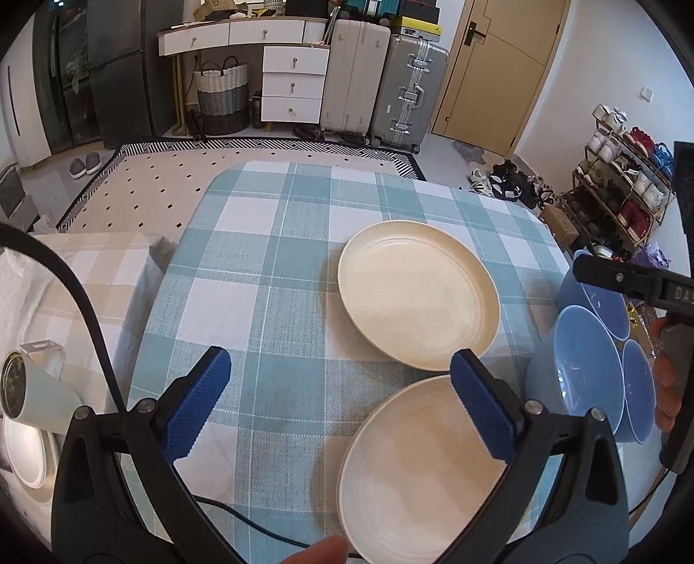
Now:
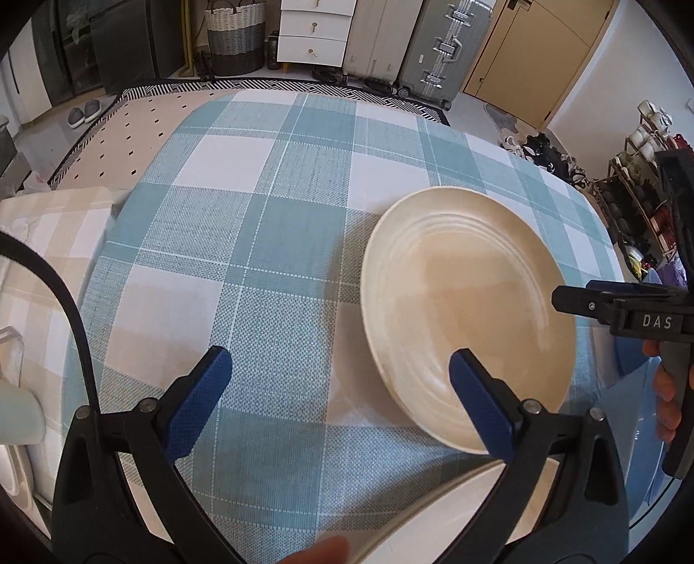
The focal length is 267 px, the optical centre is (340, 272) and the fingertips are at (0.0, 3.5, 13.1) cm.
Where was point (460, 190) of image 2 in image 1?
[404, 222]
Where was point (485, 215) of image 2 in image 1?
[422, 236]
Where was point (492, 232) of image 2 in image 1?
[428, 247]
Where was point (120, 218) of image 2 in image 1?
[178, 251]
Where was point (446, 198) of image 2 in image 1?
[391, 228]
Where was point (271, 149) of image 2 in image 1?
[277, 207]
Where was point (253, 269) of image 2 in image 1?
[276, 277]
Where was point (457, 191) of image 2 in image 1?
[401, 222]
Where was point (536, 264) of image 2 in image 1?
[469, 267]
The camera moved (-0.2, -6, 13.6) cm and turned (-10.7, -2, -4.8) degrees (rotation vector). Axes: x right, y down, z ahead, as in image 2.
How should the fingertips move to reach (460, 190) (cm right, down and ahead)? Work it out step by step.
Same point in image 1: (404, 222)
Lens distortion: too large to triangulate
Depth by eye ≈ 22.7 cm
Right of the camera ≈ 11.5 cm
Down from the camera ≈ -7.8 cm
Offset = (right, down, depth) - fingertips = (11.5, -7.8, 22.7) - (0.0, 3.5, 13.1) = (11.5, -11.3, 9.6) cm
Is that point where the fingertips would close? no
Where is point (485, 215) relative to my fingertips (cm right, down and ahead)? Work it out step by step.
Same point in image 1: (422, 236)
Lens distortion: too large to triangulate
Depth by eye ≈ 24.0 cm
Right of the camera ≈ 14.8 cm
Down from the camera ≈ -5.8 cm
Offset = (right, down, depth) - fingertips = (14.8, -5.8, 24.0) - (0.0, 3.5, 13.1) = (14.8, -9.3, 10.9) cm
Is that point where the fingertips would close? no
